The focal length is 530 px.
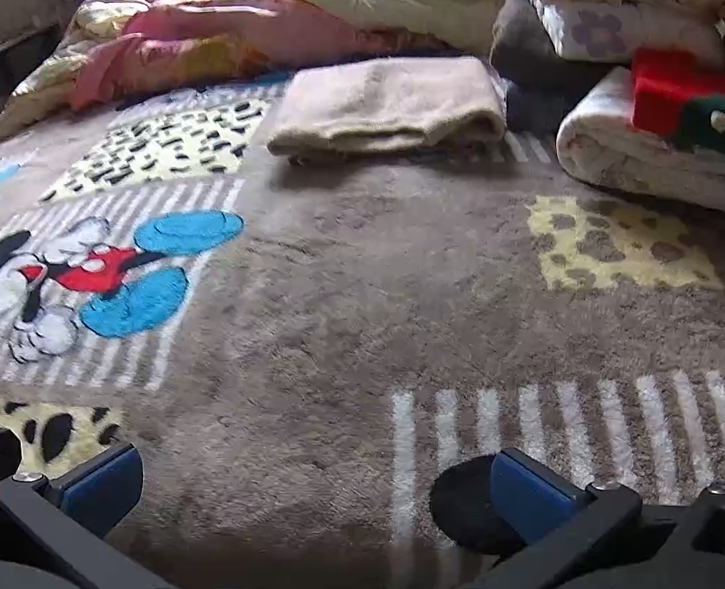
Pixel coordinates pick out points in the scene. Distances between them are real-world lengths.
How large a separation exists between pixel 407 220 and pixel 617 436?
0.252 meters

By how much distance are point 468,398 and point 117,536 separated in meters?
0.214

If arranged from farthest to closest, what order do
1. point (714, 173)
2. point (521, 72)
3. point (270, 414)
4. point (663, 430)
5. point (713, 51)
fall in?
point (521, 72) > point (713, 51) > point (714, 173) > point (270, 414) > point (663, 430)

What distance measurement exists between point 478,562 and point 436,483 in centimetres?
4.9

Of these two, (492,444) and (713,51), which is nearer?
(492,444)

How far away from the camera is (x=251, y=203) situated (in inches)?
19.96

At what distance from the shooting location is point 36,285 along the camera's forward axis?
451 mm

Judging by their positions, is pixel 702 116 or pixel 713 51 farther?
pixel 713 51

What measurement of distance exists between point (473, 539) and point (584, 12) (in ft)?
1.640

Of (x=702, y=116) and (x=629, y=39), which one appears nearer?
(x=702, y=116)

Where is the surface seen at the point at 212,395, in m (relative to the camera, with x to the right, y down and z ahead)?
(-0.094, 0.063, 0.322)

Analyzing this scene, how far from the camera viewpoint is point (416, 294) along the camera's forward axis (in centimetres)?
36.8

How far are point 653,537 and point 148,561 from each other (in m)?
0.256

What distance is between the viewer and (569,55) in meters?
0.495

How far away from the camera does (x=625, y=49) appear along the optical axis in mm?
461

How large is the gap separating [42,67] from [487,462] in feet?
4.369

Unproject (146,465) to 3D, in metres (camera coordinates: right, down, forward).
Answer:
(-0.126, 0.100, 0.283)

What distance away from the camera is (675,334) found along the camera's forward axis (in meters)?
0.300

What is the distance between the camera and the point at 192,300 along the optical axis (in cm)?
39.8

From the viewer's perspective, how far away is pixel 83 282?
0.439 metres

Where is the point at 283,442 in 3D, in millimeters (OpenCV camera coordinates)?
(-44, 83, 288)

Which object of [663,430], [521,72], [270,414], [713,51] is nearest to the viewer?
[663,430]

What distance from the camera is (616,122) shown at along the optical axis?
0.389 meters
